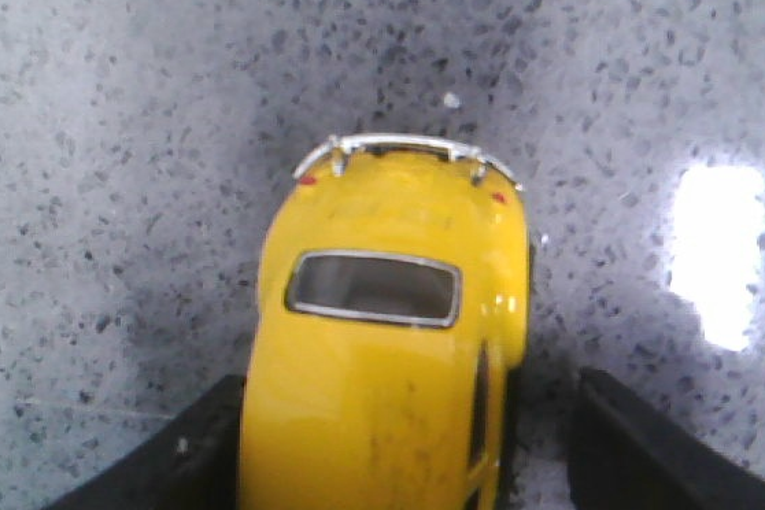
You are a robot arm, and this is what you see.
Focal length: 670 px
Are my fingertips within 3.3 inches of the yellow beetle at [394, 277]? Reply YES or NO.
YES
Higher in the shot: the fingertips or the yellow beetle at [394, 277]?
the yellow beetle at [394, 277]
